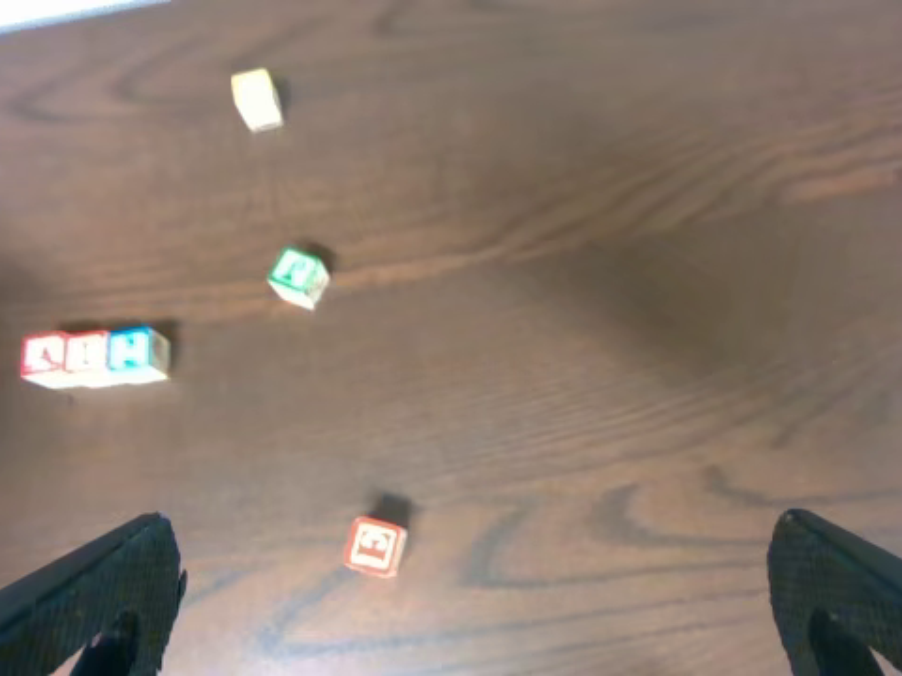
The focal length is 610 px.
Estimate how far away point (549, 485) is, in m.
0.413
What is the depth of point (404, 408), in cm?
43.4
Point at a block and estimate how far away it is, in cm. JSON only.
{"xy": [378, 536], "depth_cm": 37.8}
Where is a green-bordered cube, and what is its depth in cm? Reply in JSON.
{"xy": [297, 278], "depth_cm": 43.7}
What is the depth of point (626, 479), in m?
0.412
